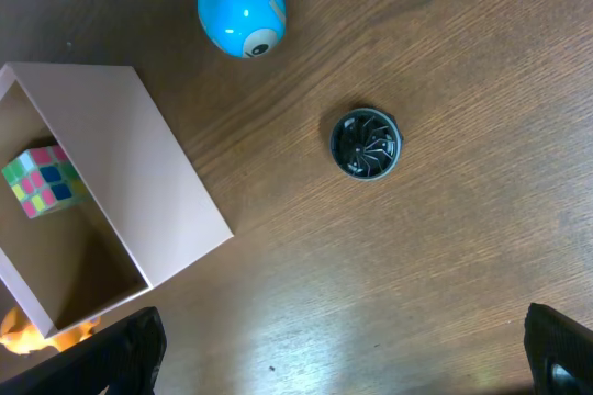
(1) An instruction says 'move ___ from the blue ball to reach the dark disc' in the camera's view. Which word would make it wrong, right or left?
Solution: left
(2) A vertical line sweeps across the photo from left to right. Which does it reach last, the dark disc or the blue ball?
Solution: the dark disc
